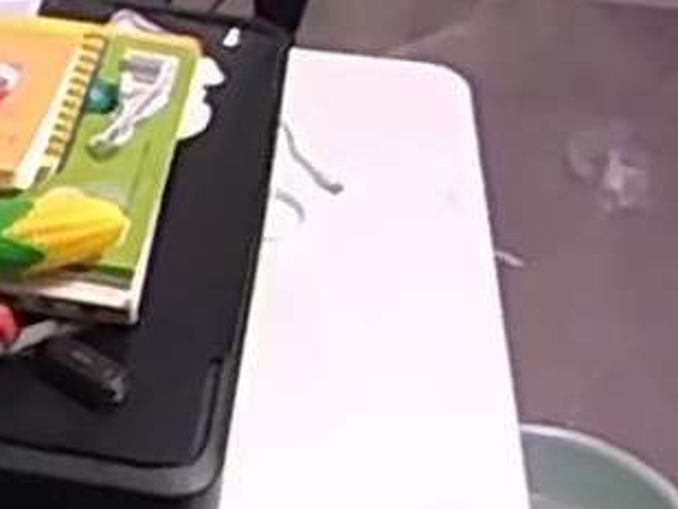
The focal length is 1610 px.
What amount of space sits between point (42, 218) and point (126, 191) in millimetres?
87

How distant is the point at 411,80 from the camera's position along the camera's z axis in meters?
1.177

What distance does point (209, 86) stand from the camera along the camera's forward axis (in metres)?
0.891

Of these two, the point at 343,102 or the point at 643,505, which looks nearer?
the point at 343,102

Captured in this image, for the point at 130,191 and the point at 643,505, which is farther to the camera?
the point at 643,505

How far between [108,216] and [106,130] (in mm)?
92

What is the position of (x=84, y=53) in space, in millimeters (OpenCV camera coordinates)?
(-130, -103, 815)

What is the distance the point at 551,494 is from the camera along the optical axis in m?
1.731

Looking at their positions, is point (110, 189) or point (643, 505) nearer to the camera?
point (110, 189)

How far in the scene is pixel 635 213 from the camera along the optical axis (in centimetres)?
238.3

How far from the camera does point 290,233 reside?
1064 mm

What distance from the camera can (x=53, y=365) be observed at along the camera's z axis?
692mm

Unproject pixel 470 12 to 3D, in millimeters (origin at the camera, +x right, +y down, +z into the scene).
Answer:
(223, -413, 2758)

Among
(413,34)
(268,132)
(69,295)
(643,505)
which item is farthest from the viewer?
(413,34)

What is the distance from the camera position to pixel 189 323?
1.101m

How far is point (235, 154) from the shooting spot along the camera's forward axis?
1033mm

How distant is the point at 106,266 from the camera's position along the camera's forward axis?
2.336 feet

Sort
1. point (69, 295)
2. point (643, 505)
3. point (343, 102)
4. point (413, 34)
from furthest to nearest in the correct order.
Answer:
1. point (413, 34)
2. point (643, 505)
3. point (343, 102)
4. point (69, 295)

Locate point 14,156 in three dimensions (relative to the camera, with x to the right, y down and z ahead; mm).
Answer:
(-152, -45, 745)

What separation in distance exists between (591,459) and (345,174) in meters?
0.835

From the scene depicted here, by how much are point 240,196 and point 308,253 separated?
2.31 inches

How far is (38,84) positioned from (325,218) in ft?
1.076

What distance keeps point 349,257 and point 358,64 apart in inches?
7.21
